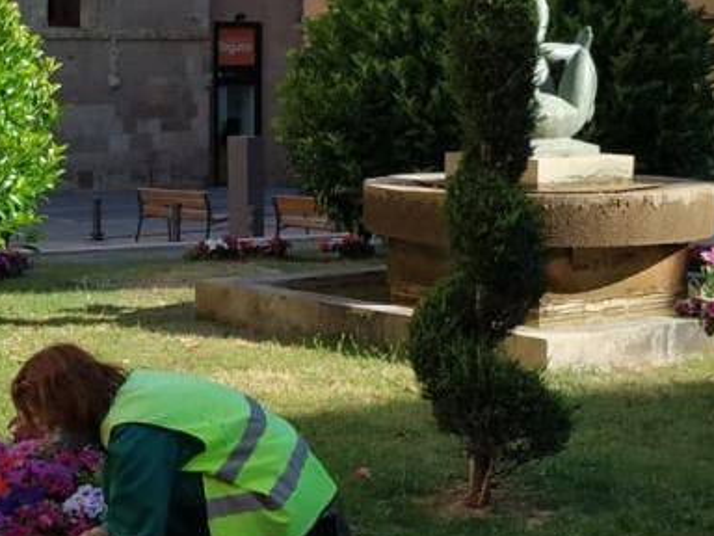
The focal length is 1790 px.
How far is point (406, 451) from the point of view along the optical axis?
8.86 metres

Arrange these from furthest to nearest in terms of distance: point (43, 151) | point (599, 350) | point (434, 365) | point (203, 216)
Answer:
point (203, 216)
point (43, 151)
point (599, 350)
point (434, 365)

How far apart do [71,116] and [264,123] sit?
5.38 metres

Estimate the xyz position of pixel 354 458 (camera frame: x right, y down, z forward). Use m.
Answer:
(-0.02, 0.92, 8.66)

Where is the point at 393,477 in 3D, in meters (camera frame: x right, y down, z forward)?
(0.16, 0.96, 8.29)

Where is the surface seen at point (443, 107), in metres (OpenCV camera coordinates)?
(0.79, -1.49, 16.75)

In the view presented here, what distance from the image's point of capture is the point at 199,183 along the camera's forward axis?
113 feet

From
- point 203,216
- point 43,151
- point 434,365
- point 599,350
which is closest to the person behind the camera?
point 434,365

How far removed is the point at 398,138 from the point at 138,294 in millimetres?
3488

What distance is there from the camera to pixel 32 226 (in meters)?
15.4

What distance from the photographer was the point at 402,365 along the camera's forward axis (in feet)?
36.9

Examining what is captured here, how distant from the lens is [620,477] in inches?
330

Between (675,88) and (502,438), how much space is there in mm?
10530

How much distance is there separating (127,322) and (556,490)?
5.90 m

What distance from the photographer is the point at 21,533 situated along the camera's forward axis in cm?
654

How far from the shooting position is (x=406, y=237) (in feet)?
40.1

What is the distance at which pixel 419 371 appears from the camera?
771 centimetres

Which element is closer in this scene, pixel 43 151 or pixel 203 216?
pixel 43 151

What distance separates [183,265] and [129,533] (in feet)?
41.9

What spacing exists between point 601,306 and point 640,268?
42cm

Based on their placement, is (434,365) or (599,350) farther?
(599,350)

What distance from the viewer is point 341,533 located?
21.0ft
